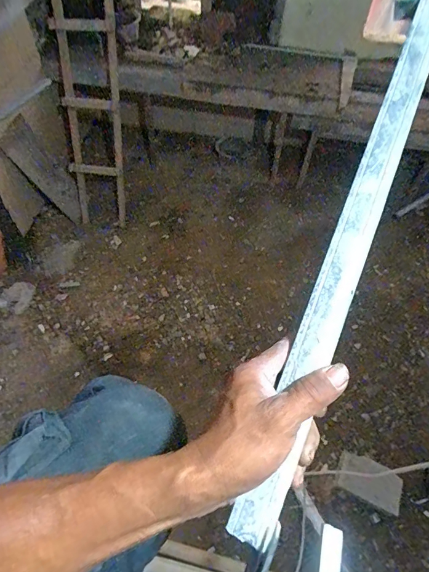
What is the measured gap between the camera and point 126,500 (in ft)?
0.856

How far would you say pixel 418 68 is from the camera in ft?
1.243

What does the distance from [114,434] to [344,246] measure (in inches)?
10.39

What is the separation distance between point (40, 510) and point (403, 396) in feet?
8.202

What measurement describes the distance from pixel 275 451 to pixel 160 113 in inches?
108.82

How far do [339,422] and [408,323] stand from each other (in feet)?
2.640

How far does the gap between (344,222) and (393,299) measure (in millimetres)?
2492

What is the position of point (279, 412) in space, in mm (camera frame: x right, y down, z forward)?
(44, 86, 259)

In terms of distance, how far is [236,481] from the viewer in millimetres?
255

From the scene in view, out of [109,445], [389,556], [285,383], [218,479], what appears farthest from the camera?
[389,556]

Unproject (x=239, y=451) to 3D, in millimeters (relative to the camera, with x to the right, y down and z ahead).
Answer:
(17, 112, 256)

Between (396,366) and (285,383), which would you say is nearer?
(285,383)

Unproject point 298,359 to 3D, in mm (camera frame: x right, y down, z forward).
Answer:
(66, 58, 299)

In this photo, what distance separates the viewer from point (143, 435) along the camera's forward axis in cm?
34.8

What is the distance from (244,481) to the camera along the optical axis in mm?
256

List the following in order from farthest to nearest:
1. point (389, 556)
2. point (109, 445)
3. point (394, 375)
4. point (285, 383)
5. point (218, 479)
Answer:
point (394, 375), point (389, 556), point (109, 445), point (285, 383), point (218, 479)

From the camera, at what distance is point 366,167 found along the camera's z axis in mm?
350

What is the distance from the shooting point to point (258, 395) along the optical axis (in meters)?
0.275

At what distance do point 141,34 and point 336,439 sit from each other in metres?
2.753

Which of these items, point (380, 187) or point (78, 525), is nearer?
point (78, 525)

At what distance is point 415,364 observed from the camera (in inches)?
95.14

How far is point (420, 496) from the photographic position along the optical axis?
2021 millimetres

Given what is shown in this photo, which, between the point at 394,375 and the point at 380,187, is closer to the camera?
the point at 380,187
